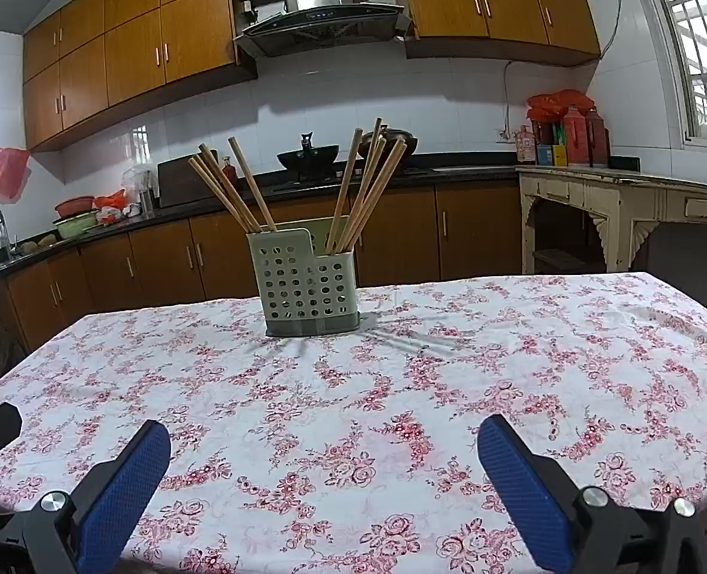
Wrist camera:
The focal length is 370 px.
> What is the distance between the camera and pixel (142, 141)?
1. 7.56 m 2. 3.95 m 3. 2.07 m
3.
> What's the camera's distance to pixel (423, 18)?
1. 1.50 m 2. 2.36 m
1.
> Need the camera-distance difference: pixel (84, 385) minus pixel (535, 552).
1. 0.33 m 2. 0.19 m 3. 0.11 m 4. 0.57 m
1.
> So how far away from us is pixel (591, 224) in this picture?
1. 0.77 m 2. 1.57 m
2.
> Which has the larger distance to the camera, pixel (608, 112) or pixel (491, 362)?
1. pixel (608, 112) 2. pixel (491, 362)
1.
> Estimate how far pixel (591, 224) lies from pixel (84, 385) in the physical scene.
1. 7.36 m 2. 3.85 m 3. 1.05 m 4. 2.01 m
4.
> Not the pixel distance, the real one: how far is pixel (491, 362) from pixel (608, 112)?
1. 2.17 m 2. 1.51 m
1.
